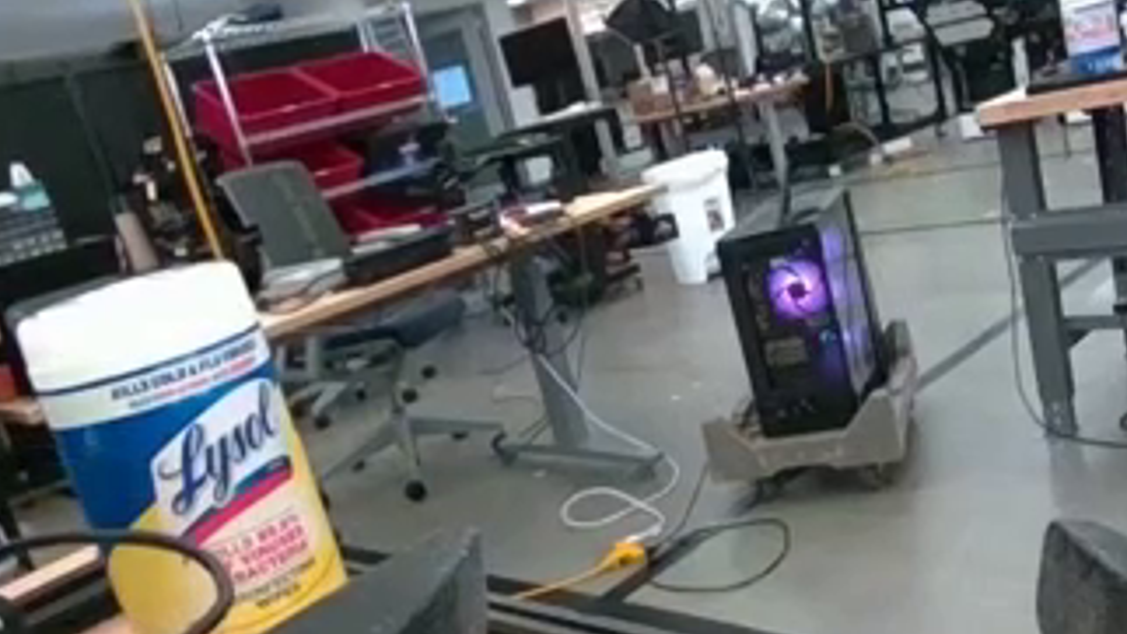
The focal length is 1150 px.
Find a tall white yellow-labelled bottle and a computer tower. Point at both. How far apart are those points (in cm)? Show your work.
Tall white yellow-labelled bottle: pixel (148, 362), depth ≈ 50.3 cm
Computer tower: pixel (796, 274), depth ≈ 250.8 cm
Gap across the image ≈ 58.2 cm
Depth gap = 250.8 - 50.3 = 200.5 cm
Total distance = sqrt(gap across the image^2 + depth gap^2) = sqrt(58.2^2 + 200.5^2) = 208.8 cm
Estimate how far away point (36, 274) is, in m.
2.145
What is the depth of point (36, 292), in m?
2.149
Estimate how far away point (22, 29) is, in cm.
450.1
